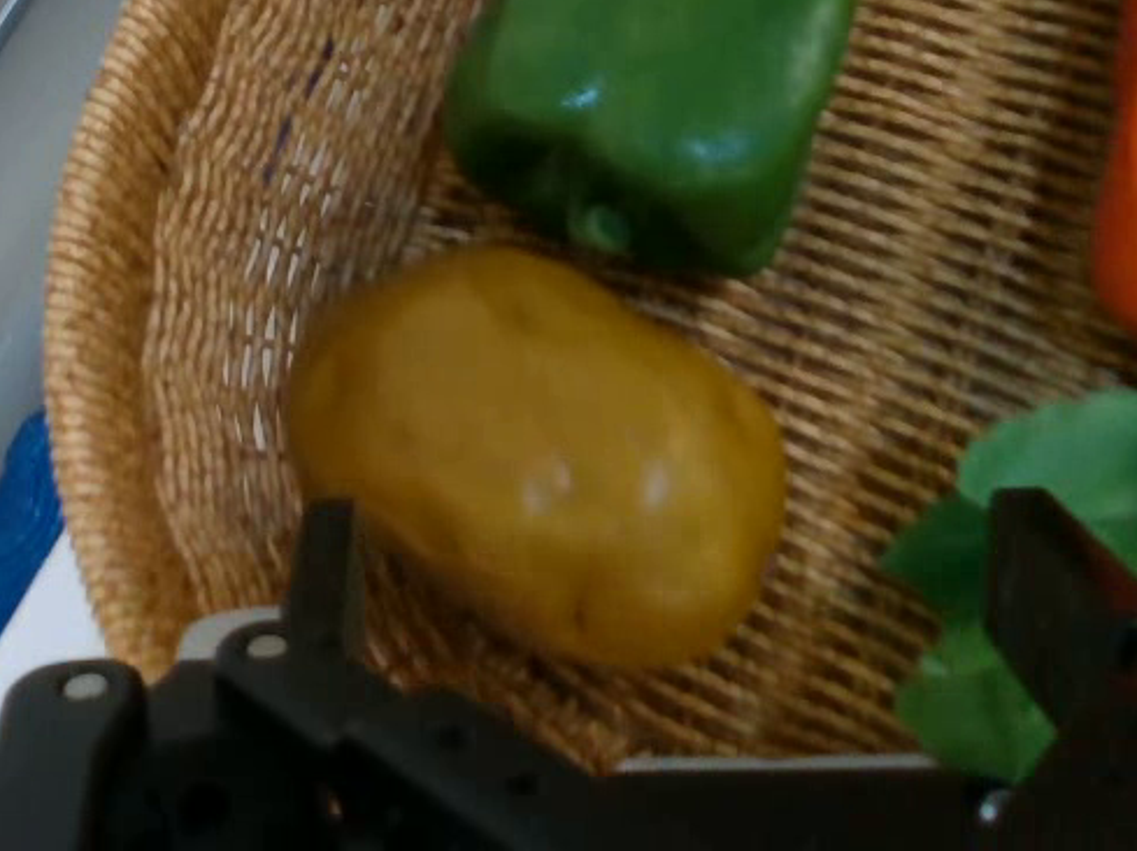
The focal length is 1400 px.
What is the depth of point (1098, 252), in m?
0.249
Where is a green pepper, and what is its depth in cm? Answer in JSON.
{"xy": [647, 70], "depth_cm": 23.6}
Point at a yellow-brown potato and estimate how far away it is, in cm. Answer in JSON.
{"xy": [528, 438], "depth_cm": 23.5}
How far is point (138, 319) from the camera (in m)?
0.261
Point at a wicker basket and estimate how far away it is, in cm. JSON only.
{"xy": [259, 166], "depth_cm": 27.9}
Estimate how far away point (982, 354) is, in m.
0.267
